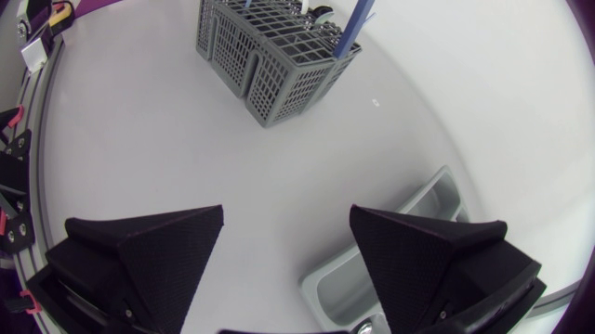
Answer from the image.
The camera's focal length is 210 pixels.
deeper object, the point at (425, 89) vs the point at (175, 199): the point at (425, 89)
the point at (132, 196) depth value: 19 cm
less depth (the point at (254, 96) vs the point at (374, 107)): the point at (254, 96)
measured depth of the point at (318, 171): 29 cm
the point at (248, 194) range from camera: 24 cm
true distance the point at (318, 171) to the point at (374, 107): 22 cm
